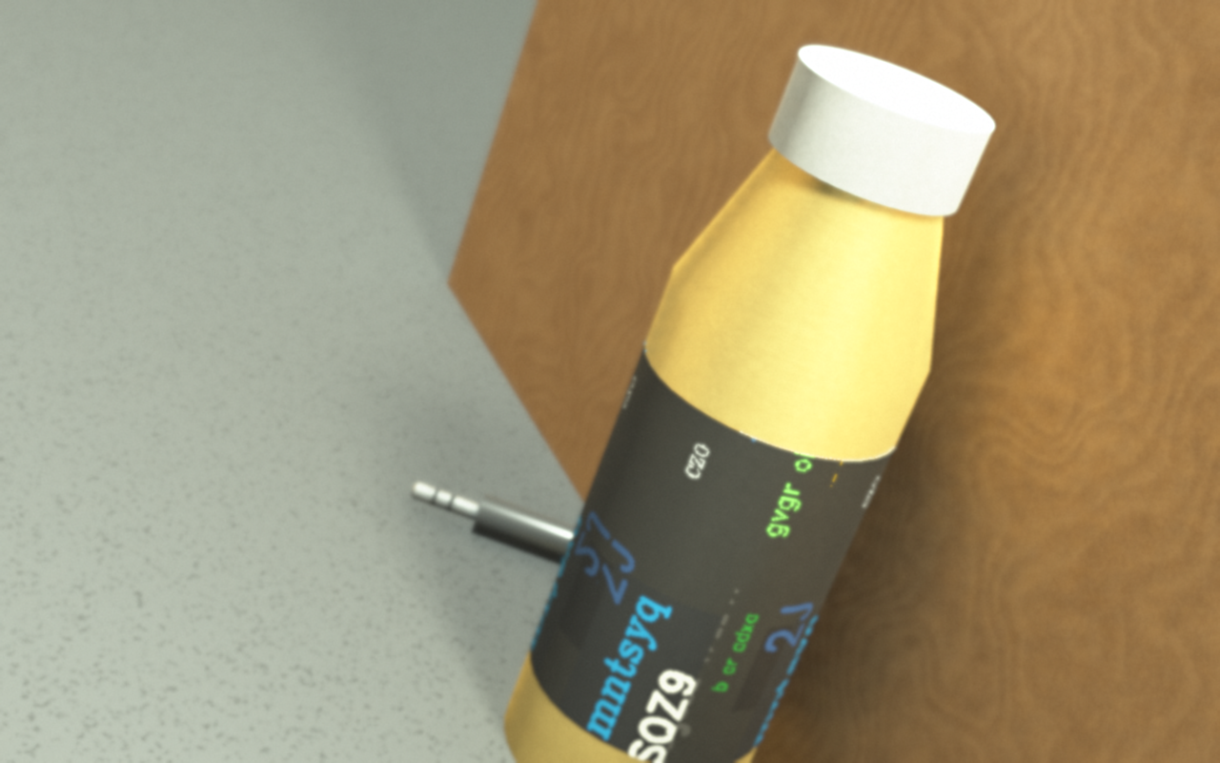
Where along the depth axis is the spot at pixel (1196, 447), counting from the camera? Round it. About 22 centimetres
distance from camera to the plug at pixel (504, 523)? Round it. About 34 centimetres
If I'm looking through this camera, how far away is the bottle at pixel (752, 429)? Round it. About 25 centimetres
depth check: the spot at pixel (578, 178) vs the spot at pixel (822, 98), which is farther The spot at pixel (578, 178)
